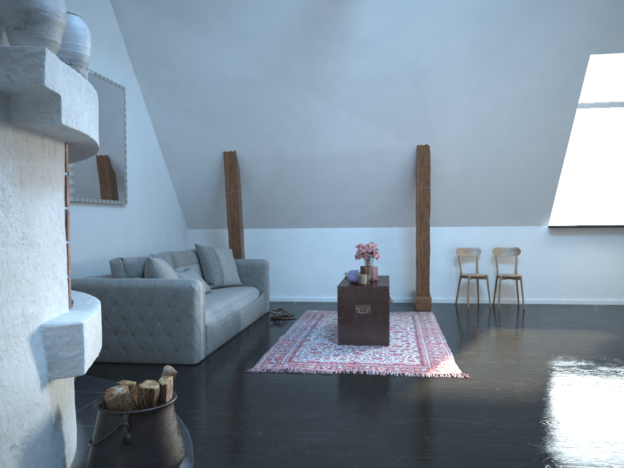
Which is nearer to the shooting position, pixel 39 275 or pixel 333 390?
pixel 39 275

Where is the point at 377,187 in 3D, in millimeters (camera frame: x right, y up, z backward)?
(779, 555, -6429)

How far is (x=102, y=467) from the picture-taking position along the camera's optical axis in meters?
2.06

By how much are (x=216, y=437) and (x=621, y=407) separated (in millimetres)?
2158

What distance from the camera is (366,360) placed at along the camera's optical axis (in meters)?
3.96

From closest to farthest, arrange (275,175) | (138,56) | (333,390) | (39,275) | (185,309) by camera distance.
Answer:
(39,275)
(333,390)
(185,309)
(138,56)
(275,175)

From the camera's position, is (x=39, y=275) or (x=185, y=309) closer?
(x=39, y=275)

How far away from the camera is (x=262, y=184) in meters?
6.58

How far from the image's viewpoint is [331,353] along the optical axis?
420cm

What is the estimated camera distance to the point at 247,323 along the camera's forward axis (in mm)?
5286

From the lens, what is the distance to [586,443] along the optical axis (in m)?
2.45

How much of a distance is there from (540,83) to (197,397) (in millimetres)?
4420

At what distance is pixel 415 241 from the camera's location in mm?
6187

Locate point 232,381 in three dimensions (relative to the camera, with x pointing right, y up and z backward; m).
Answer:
(-0.51, -0.95, -3.48)

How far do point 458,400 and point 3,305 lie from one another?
237 cm

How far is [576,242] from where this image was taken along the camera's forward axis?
6509 mm

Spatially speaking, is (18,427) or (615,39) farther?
(615,39)

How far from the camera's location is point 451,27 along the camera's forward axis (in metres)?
5.09

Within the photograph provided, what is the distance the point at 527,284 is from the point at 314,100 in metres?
3.41

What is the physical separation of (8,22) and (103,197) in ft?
11.3

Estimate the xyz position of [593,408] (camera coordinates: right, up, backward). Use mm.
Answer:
(1519, -941, -2912)

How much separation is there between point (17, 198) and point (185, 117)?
4350 millimetres

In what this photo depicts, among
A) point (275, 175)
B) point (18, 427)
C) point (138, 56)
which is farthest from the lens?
point (275, 175)
